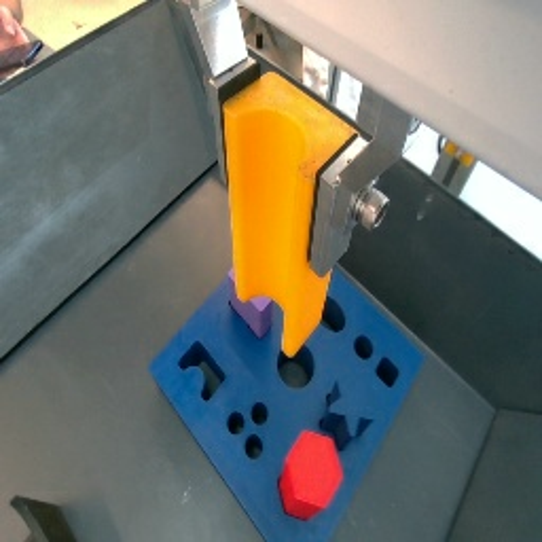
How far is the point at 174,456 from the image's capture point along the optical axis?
15.12 inches

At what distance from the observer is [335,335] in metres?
0.396

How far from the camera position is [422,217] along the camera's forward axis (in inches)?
15.43

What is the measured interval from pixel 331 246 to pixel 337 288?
30.4 centimetres

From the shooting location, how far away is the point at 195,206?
536 mm

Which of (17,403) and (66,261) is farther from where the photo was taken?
(66,261)

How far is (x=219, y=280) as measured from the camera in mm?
481

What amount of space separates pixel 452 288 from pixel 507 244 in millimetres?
71

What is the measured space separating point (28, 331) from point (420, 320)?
1.707 ft

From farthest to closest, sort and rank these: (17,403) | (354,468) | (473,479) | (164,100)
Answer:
1. (164,100)
2. (17,403)
3. (473,479)
4. (354,468)

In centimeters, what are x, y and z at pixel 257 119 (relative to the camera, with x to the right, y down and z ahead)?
(-0.3, -4.5, 13.2)

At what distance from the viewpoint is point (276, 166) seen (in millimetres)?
143

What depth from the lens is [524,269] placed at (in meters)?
0.339

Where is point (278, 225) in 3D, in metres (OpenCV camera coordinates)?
(0.007, -0.017, 0.164)

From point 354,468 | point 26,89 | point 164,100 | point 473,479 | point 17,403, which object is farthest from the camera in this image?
point 164,100

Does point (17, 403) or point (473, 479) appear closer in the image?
point (473, 479)

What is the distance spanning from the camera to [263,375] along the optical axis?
37.4 cm

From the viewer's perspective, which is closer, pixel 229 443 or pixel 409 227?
pixel 229 443

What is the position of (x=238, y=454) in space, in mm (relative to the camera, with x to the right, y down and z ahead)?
(-28, 142, 339)

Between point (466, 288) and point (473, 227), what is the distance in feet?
0.191

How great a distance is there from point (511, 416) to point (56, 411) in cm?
55.1

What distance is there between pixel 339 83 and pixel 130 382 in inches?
17.20

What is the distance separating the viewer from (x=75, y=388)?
0.413 meters
